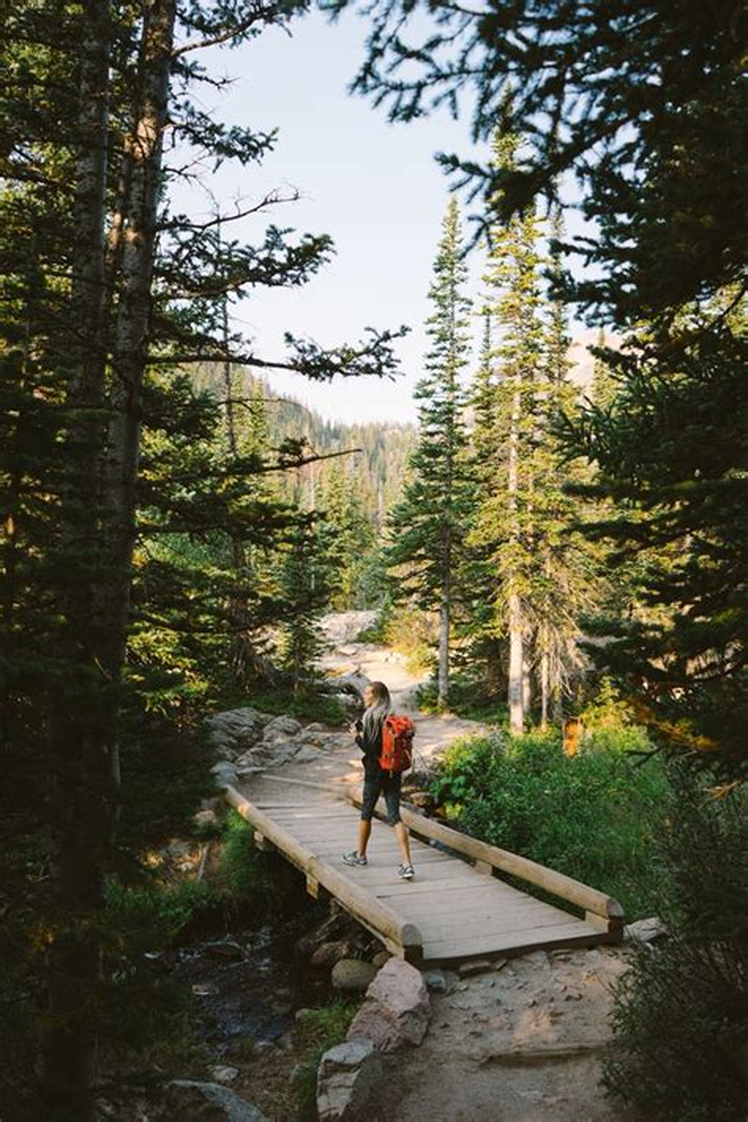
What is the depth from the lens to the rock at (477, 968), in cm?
690.6
